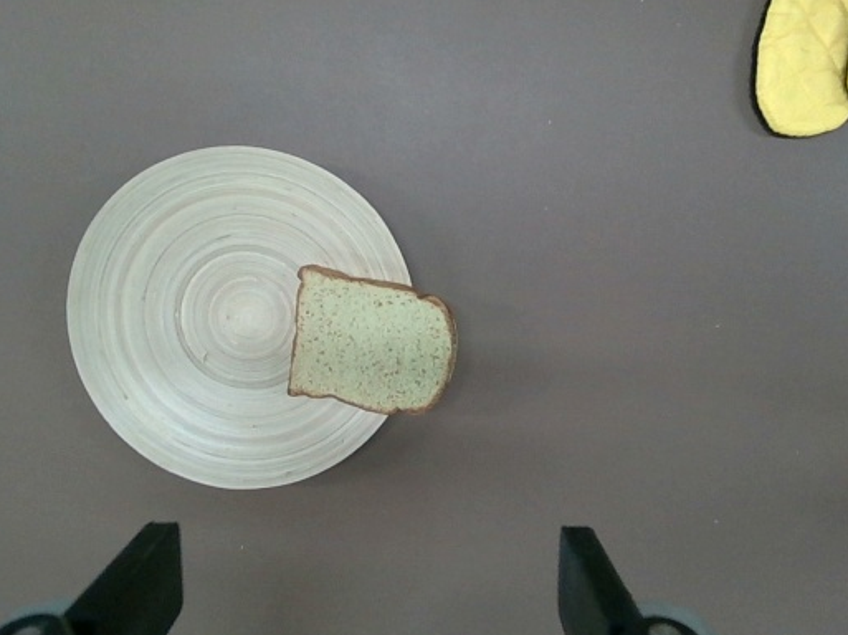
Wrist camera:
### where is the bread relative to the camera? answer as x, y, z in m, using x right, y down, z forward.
(-0.034, 0.036, 0.540)

